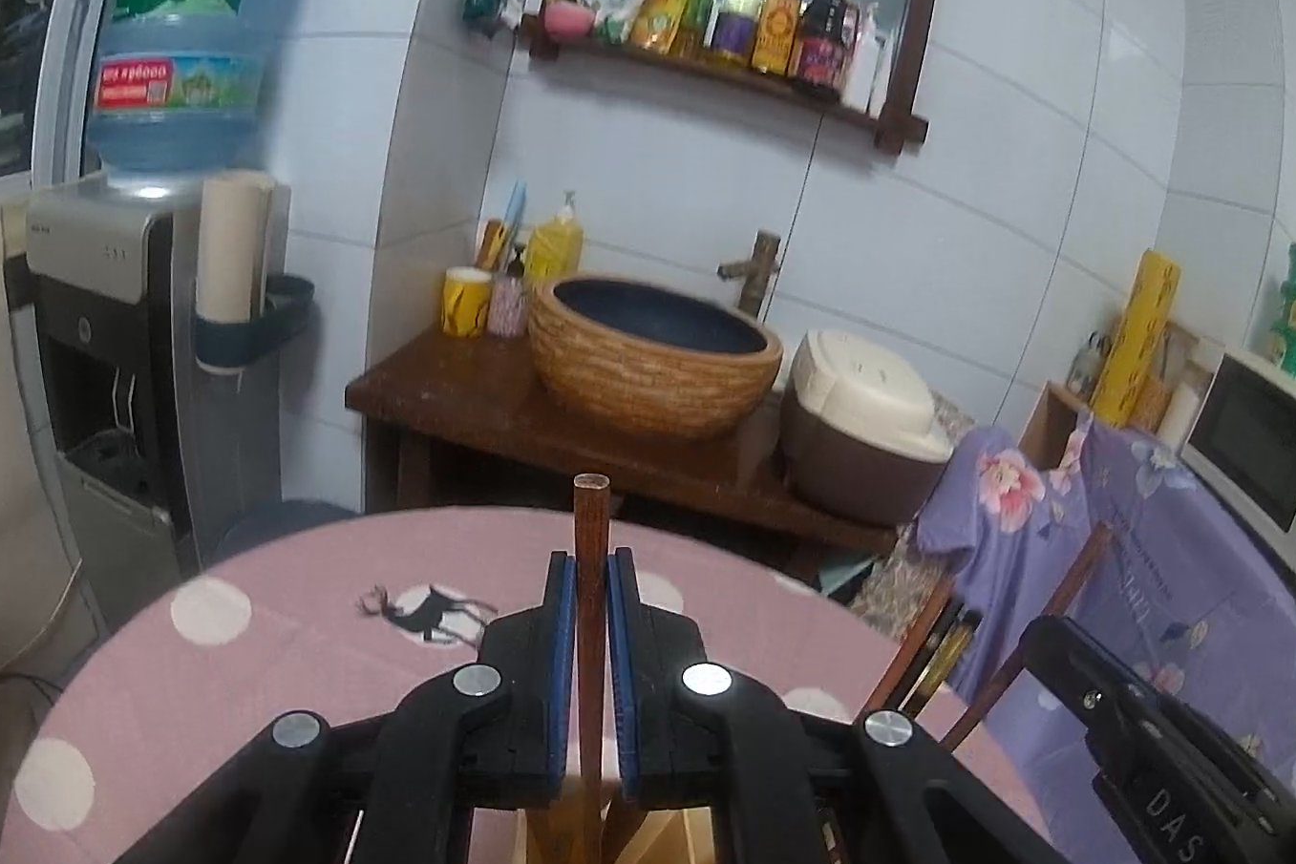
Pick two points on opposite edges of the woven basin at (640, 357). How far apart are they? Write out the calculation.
Actual size ≈ 34.3 cm
Edge pixels: (529, 324), (766, 394)
Size in pixels = √((766 − 529)² + (394 − 324)²) = 247 px
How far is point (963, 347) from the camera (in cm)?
103.7
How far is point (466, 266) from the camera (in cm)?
111.3
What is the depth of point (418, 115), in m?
0.723
